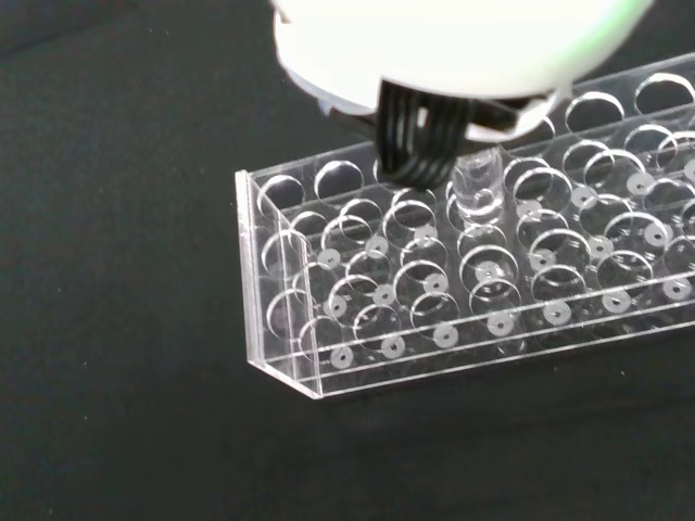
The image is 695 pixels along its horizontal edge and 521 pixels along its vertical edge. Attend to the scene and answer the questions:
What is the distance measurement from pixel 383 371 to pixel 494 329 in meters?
0.05

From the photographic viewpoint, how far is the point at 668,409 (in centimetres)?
25.9

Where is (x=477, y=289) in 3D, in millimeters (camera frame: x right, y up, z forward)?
(55, -12, 290)

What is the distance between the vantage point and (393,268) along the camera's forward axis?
0.30 metres

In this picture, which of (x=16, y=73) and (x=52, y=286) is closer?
(x=52, y=286)

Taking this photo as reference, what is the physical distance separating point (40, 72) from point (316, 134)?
0.20 meters

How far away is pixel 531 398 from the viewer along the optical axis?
0.895 feet

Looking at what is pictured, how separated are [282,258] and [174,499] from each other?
121 mm

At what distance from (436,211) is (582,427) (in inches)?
4.36

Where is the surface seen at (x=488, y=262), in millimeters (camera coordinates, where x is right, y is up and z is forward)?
(61, 0, 293)

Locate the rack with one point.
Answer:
(457, 293)

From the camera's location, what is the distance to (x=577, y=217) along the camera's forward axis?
291 millimetres

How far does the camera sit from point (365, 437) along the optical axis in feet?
0.93

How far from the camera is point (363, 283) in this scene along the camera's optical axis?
11.88 inches

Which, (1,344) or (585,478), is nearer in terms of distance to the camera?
(585,478)

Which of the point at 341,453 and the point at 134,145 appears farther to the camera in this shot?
the point at 134,145

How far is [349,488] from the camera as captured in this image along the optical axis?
0.28 meters

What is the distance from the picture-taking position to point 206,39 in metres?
0.39
